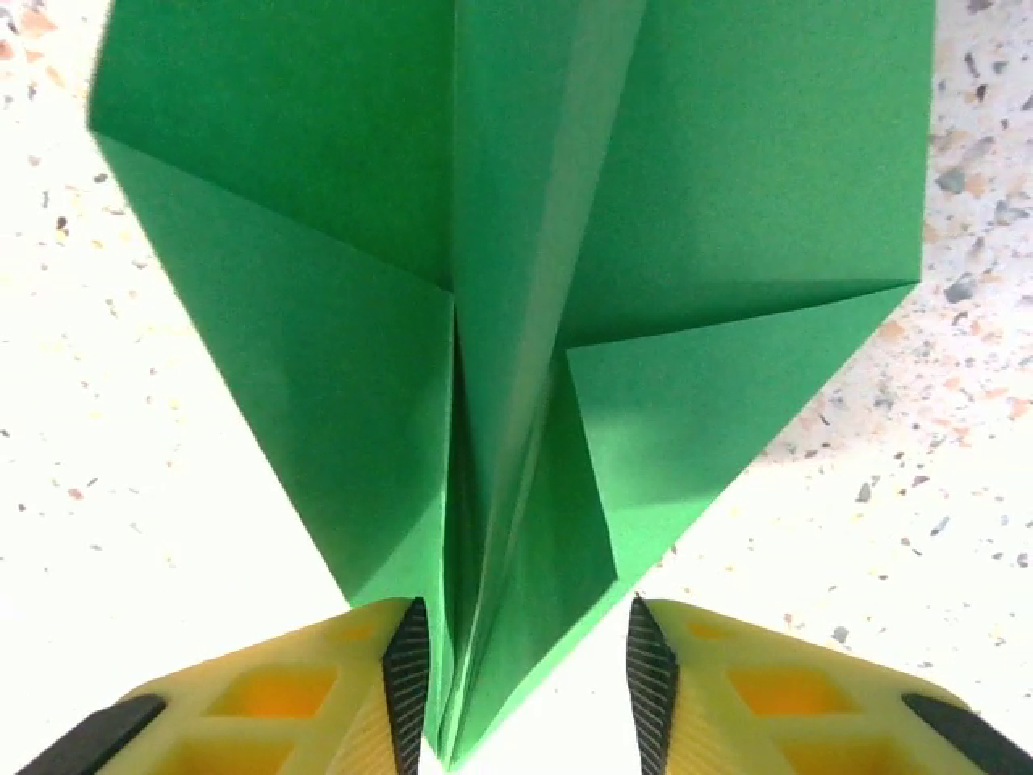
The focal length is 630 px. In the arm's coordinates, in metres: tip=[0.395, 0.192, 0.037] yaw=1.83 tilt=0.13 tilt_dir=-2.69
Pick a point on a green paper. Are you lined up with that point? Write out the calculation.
Green paper: at (436, 222)
Going straight down, the gripper lands at: (530, 535)
Error right in the picture ≈ -0.013 m
Error up in the picture ≈ 0.057 m
Picture right, in the arm's axes = (cos(yaw), sin(yaw)) = (cos(1.83), sin(1.83)) = (-0.256, 0.967)
Picture up, in the arm's axes = (-sin(yaw), cos(yaw)) = (-0.967, -0.256)
Move = error right × picture right + error up × picture up = -0.013 × (-0.256, 0.967) + 0.057 × (-0.967, -0.256) = (-0.052, -0.027) m
Goal = tip + move = (0.395, 0.192) + (-0.052, -0.027) = (0.343, 0.165) m
Length of the move = √((-0.052)² + (-0.027)²) = 0.059 m
Lined up (within 0.02 m)? 0.059 ≥ 0.02, so no
